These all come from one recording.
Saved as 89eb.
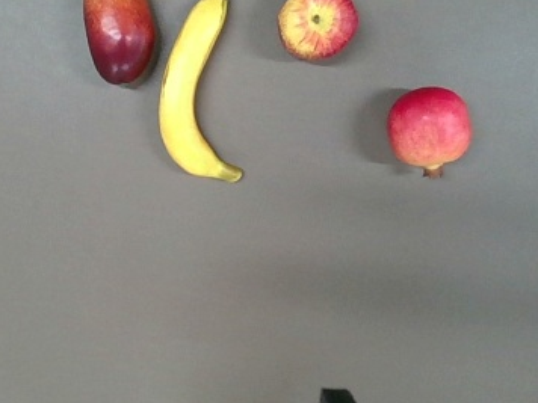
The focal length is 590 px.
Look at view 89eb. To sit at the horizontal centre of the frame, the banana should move right.
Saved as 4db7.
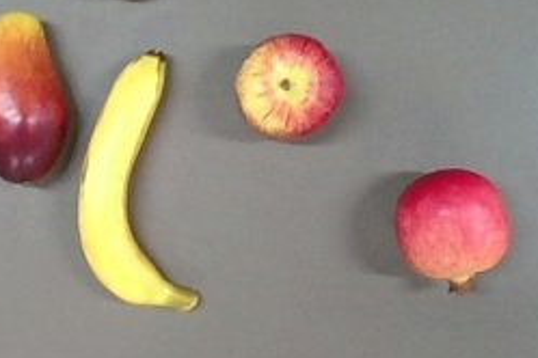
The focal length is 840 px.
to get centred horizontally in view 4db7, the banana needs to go right.
